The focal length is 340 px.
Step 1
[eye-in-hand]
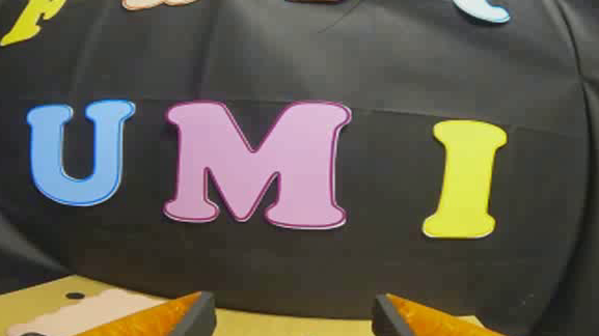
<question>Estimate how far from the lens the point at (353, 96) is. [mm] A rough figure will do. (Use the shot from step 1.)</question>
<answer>609 mm or so.</answer>
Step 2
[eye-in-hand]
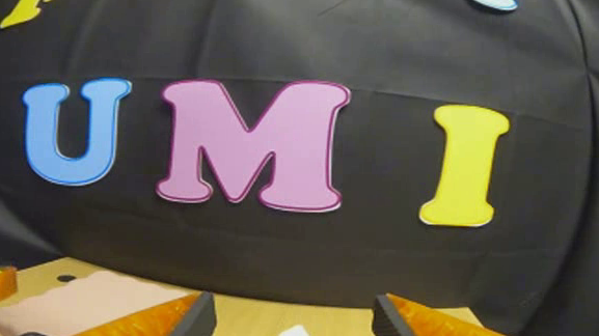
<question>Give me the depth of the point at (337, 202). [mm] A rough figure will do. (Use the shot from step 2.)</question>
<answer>Somewhere near 594 mm.</answer>
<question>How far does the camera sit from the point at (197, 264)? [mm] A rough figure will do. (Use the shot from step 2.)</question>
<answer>Roughly 644 mm.</answer>
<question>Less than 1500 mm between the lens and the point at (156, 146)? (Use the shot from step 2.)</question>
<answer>yes</answer>
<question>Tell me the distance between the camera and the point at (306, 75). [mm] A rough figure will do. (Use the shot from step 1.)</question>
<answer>About 614 mm from the camera.</answer>
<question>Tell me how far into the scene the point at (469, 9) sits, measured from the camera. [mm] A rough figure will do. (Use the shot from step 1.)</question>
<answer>I'd say 624 mm.</answer>
